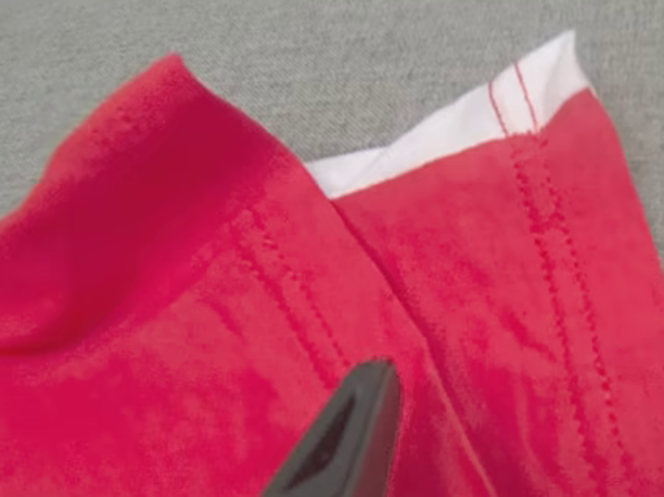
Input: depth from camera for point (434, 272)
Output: 0.132 m
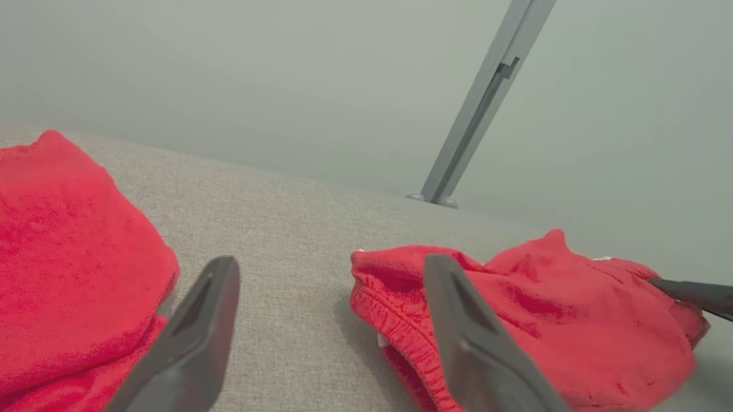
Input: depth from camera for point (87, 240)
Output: 0.219 m
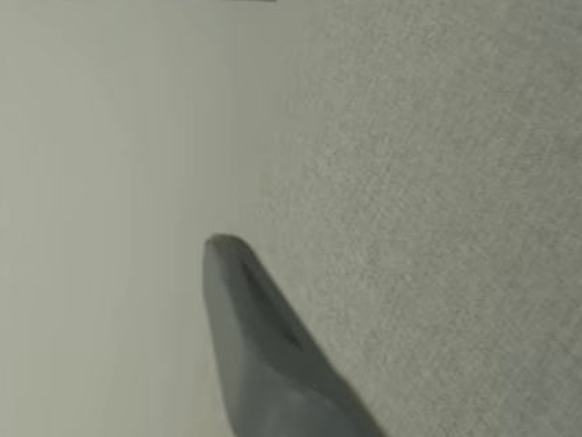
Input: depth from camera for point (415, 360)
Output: 0.241 m
